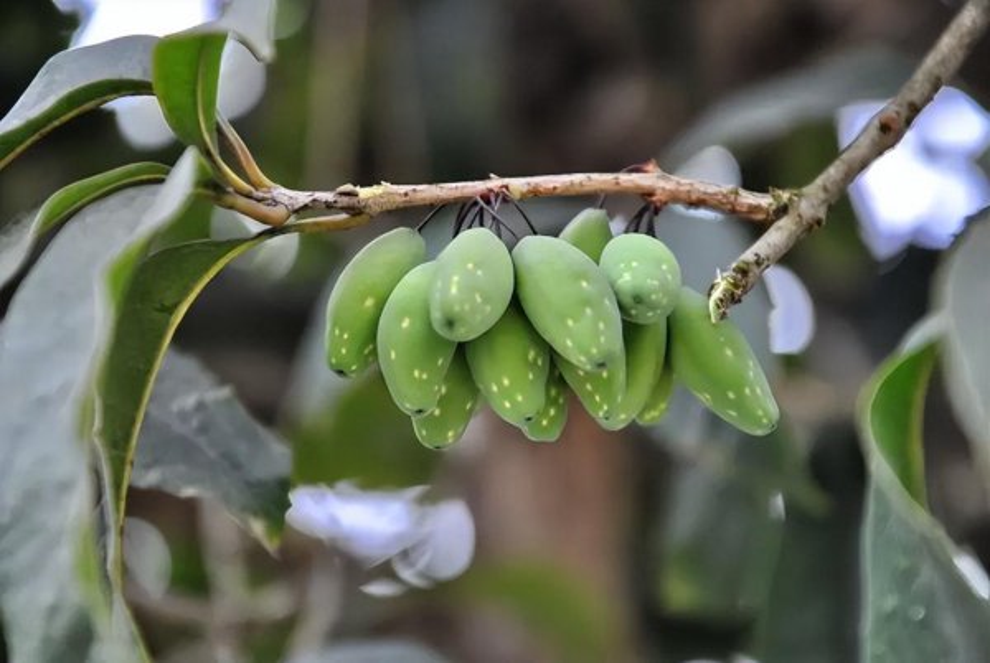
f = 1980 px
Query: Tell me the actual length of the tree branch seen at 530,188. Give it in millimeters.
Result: approximately 65 mm
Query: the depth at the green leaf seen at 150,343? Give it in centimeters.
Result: approximately 25.8 cm
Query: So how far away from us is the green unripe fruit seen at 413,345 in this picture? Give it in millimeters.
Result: approximately 243 mm
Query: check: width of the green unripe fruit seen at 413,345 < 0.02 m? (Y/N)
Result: Y
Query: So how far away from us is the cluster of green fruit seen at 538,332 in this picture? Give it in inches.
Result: approximately 9.8 in
